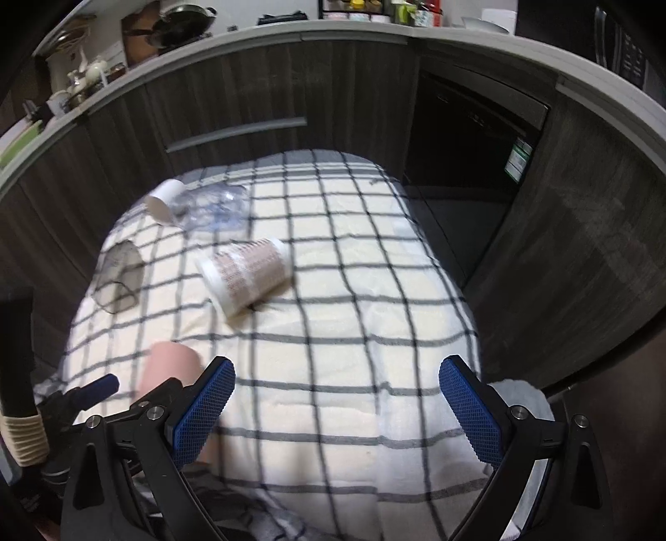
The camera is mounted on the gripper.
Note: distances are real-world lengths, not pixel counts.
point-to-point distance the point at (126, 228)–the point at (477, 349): 620 mm.
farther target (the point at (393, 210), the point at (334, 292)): The point at (393, 210).
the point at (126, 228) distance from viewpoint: 387 mm.
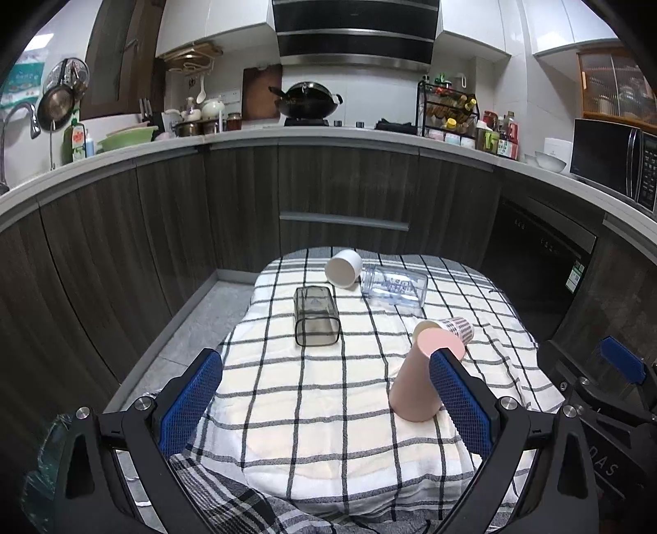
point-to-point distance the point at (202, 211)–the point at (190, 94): 1007 mm.
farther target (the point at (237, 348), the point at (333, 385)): The point at (237, 348).
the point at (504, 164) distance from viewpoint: 779 mm.
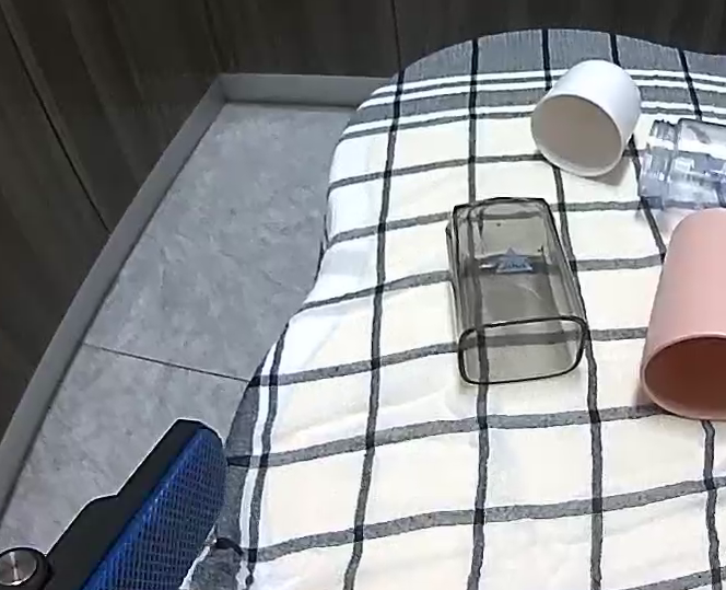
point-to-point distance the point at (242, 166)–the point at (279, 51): 233 mm.
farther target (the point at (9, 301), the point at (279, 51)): The point at (279, 51).
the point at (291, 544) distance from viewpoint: 331 mm.
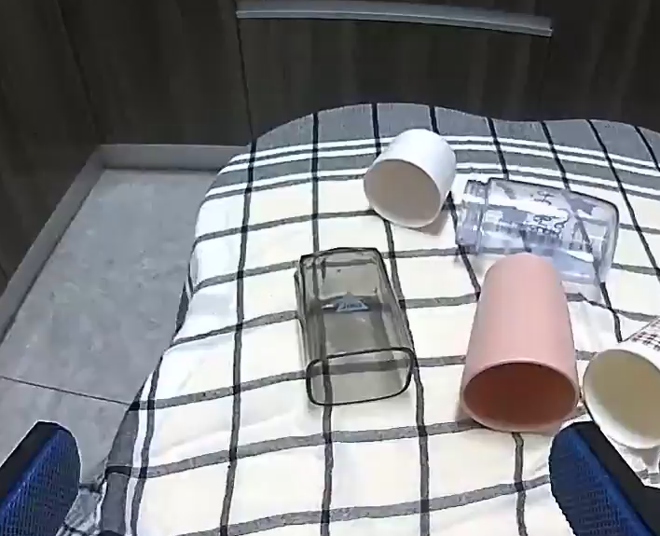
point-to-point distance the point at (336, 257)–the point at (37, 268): 953 mm.
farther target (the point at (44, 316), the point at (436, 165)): The point at (44, 316).
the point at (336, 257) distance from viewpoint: 394 mm.
